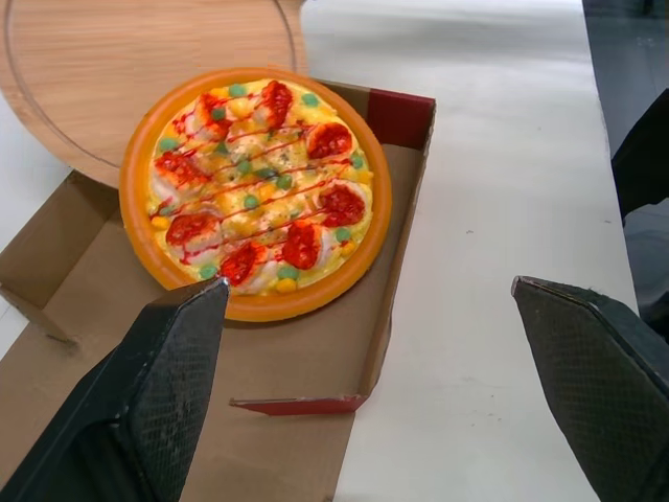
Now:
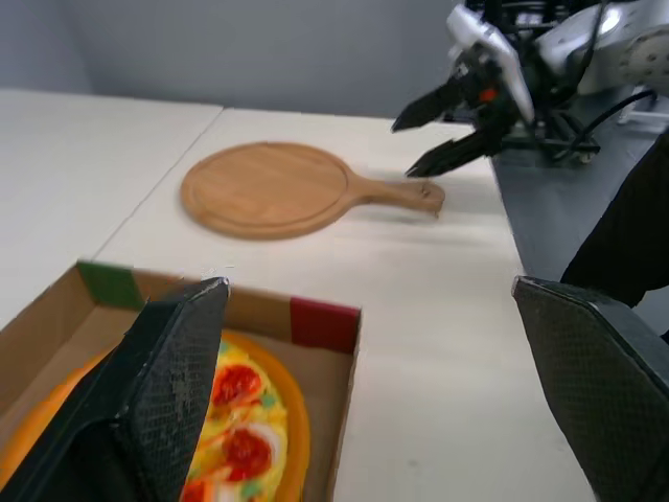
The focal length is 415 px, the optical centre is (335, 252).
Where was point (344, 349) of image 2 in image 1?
[415, 145]
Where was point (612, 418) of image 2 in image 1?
on the gripper
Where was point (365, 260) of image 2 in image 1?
[435, 74]
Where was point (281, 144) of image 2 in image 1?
out of view
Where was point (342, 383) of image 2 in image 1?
[413, 170]
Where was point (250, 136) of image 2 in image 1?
out of view
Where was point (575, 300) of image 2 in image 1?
on the gripper
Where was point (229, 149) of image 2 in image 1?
out of view
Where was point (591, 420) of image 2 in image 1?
on the gripper
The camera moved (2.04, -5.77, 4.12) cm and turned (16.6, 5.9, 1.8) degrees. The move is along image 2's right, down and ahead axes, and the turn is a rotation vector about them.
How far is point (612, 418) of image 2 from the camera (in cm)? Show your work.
Match in image 1: it moves with the camera, so can't triangulate
Depth by eye ≈ 6.8 cm
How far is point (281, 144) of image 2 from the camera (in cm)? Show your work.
Match in image 1: out of view, so can't triangulate
Depth by eye ≈ 52.6 cm
